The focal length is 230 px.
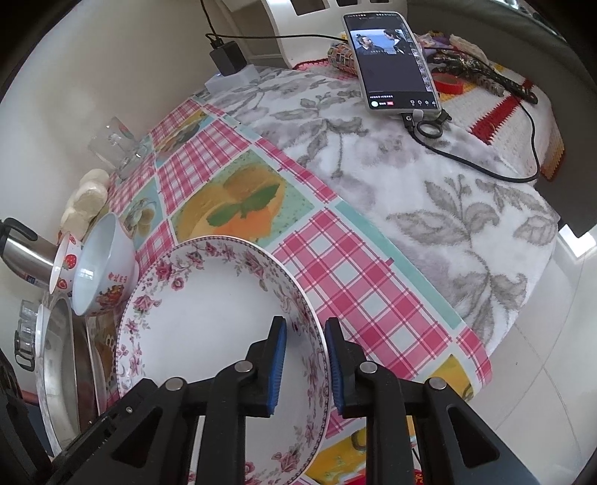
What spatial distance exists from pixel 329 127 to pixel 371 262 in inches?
5.79

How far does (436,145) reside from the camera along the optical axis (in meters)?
0.156

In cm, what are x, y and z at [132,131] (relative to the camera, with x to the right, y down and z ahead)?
(-45.5, -35.3, 41.1)

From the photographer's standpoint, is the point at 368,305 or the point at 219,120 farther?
the point at 219,120

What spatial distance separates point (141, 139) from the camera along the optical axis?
40.6 cm

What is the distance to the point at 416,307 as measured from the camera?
0.119 meters

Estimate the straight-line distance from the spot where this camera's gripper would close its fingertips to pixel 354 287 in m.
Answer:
0.037

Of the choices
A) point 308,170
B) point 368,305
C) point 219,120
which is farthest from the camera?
point 219,120

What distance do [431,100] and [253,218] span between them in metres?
0.205

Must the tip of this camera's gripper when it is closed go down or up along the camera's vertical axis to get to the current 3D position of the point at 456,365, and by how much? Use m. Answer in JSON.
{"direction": "down", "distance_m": 0.021}

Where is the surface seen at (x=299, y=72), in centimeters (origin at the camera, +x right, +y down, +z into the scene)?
(-0.6, -31.9, 28.5)

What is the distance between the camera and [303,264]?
150mm

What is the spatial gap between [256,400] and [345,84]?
13.13 inches

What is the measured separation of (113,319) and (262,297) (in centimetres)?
21.1

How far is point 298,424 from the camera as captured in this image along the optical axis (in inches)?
3.91

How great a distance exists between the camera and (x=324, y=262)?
0.146 m

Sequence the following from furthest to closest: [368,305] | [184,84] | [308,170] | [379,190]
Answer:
[184,84] > [308,170] > [379,190] > [368,305]

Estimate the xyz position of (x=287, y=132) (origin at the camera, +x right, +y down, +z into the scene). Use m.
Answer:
(-0.016, -0.136, 0.212)

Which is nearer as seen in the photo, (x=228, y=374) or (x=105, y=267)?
(x=228, y=374)

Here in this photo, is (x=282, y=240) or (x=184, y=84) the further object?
(x=184, y=84)

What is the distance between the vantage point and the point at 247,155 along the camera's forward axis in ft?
0.703

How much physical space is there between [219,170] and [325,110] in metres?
0.134

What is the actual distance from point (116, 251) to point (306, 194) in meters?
0.172

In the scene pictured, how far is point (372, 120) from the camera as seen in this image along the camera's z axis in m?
0.185

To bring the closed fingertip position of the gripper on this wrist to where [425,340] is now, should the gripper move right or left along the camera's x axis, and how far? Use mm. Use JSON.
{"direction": "right", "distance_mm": 68}

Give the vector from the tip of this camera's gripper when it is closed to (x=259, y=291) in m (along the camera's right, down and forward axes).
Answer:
(-0.027, -0.019, 0.010)

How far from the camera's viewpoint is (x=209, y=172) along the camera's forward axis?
225mm
